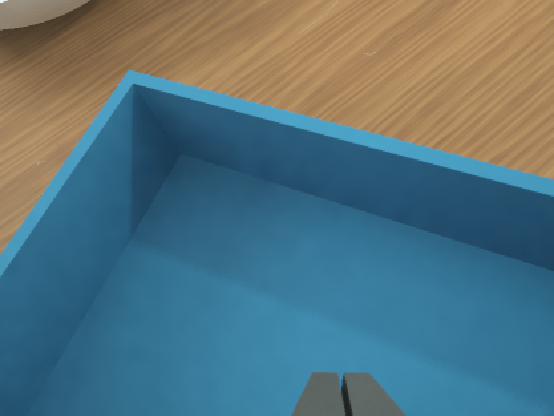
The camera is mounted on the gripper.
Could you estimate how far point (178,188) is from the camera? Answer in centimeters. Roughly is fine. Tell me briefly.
The camera sees point (178,188) at a depth of 15cm.
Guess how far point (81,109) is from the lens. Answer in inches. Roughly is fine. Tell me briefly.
From the lens, point (81,109) is about 7in away.
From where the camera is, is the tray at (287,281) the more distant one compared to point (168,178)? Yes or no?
No.
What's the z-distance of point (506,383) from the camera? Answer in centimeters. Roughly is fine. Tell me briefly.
The depth of point (506,383) is 11cm.
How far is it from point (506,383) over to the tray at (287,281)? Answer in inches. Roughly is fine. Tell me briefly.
Measured point to point, point (506,383) and the tray at (287,281) are 2in apart.
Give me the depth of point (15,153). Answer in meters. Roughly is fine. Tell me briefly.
Measured from the camera, point (15,153) is 0.17m away.
